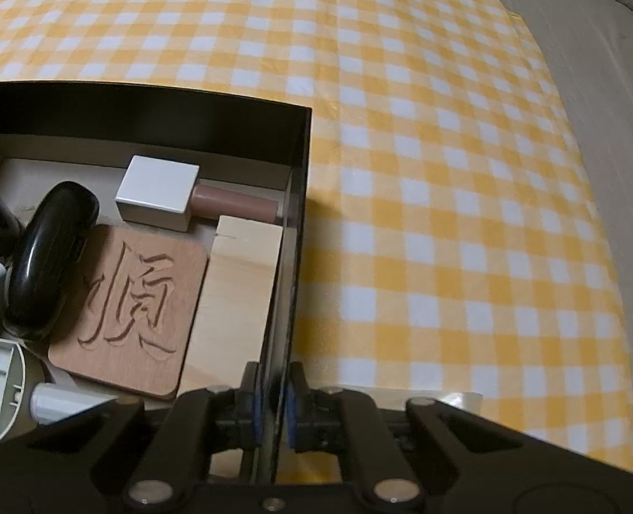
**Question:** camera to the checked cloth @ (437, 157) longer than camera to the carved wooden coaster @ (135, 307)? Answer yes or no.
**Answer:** yes

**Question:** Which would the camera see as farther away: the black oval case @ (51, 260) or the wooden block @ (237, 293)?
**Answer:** the wooden block

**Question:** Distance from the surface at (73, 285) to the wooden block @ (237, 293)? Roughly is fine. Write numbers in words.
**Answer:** eight centimetres

